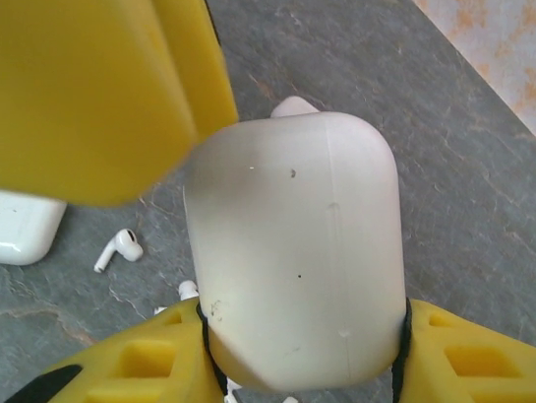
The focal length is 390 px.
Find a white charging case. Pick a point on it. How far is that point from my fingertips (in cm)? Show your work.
Where the fingertips would meet: pixel (314, 323), depth ≈ 9.3 cm
White charging case: pixel (292, 196), depth ≈ 7.1 cm
Forward = object depth − fingertip depth = 7.1 − 9.3 = -2.2 cm
Right of the fingertips ≈ -0.4 cm
Down from the fingertips ≈ -3.2 cm
Distance = √(forward² + right² + down²) = √((-2.2)² + (-0.4)² + (-3.2)²) = 3.9 cm
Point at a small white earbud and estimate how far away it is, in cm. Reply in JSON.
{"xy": [187, 290], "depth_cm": 26.0}
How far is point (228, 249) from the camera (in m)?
0.071
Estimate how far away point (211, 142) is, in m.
0.076
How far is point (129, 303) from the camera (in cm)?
25.4
